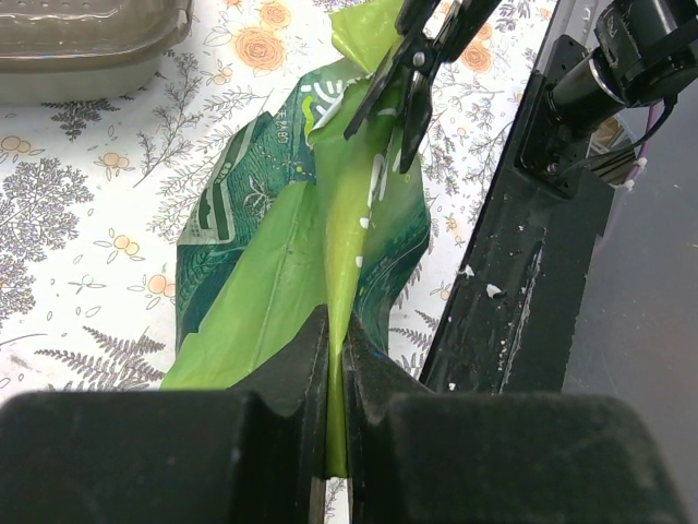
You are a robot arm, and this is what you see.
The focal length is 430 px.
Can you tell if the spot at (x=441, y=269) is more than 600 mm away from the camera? No
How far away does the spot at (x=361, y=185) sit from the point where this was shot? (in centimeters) About 13.6 cm
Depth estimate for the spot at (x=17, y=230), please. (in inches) About 10.5 in
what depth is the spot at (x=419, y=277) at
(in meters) About 0.343 m
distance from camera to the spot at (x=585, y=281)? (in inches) About 15.7 in
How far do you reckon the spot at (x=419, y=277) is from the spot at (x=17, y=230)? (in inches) About 11.0 in
